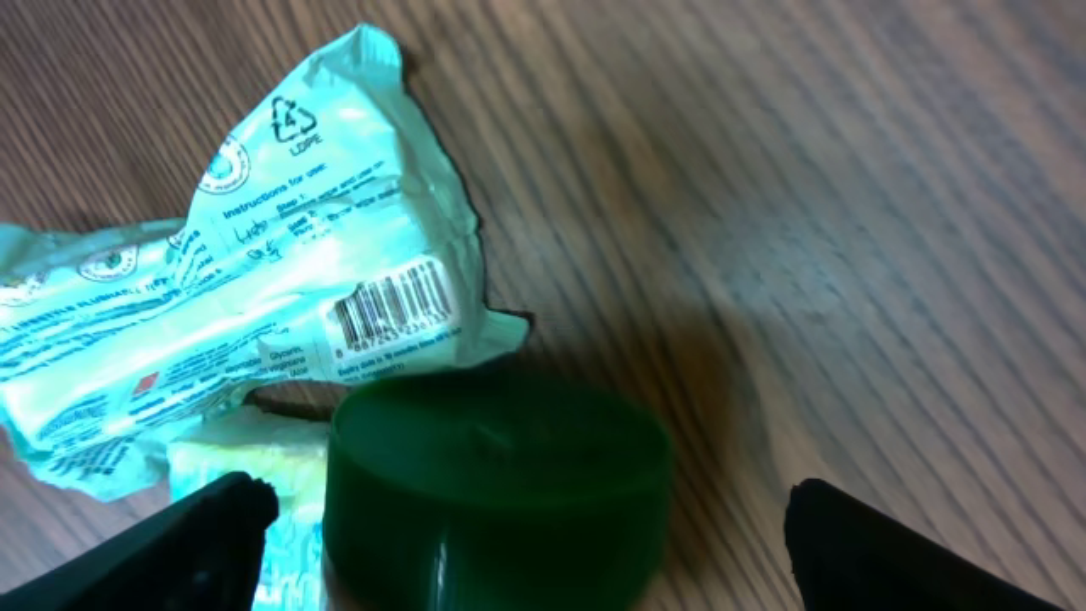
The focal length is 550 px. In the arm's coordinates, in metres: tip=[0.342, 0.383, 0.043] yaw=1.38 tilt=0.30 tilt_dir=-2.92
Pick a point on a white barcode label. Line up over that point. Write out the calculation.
White barcode label: at (397, 308)
Going straight down, the gripper lands at: (536, 504)
Gap right in the image ≈ -0.034 m
Gap up in the image ≈ 0.029 m
Image right, in the arm's axes = (cos(yaw), sin(yaw)) = (cos(1.38), sin(1.38)) = (0.190, 0.982)
Image up, in the arm's axes = (-sin(yaw), cos(yaw)) = (-0.982, 0.190)
Move = gap right * image right + gap up * image up = -0.034 * (0.190, 0.982) + 0.029 * (-0.982, 0.190) = (-0.035, -0.028) m
Goal = tip + move = (0.342, 0.383) + (-0.035, -0.028) = (0.307, 0.355) m
Length of the move = sqrt((-0.035)^2 + (-0.028)^2) = 0.045 m
Lined up before moving (within 0.02 m)? 0.045 >= 0.02, so no
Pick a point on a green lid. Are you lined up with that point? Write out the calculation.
Green lid: at (499, 467)
Going straight down, the gripper lands at: (536, 504)
Gap right in the image ≈ -0.007 m
Gap up in the image ≈ 0.005 m
Image right, in the arm's axes = (cos(yaw), sin(yaw)) = (cos(1.38), sin(1.38)) = (0.190, 0.982)
Image up, in the arm's axes = (-sin(yaw), cos(yaw)) = (-0.982, 0.190)
Move = gap right * image right + gap up * image up = -0.007 * (0.190, 0.982) + 0.005 * (-0.982, 0.190) = (-0.006, -0.006) m
Goal = tip + move = (0.342, 0.383) + (-0.006, -0.006) = (0.336, 0.377) m
Length of the move = sqrt((-0.006)^2 + (-0.006)^2) = 0.008 m
Lined up (within 0.02 m)? 0.008 < 0.02, so yes
